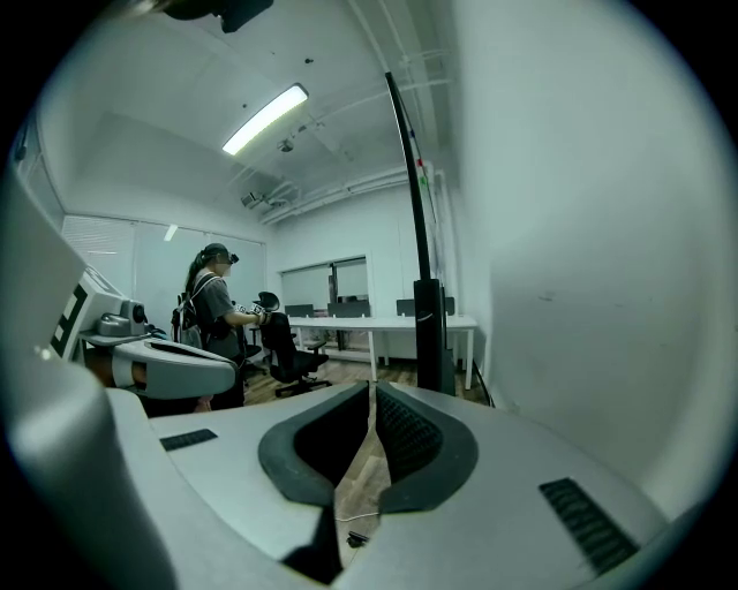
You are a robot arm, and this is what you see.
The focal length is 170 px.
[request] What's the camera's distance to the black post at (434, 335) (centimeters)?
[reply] 24.2 centimeters
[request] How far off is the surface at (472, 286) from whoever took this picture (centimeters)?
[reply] 225.2 centimeters
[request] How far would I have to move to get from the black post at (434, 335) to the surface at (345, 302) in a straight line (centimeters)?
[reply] 269.1 centimeters
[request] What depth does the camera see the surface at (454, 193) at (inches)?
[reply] 90.0 inches
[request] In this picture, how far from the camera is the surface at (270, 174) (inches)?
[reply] 107.3 inches
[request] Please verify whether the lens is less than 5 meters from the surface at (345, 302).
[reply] yes
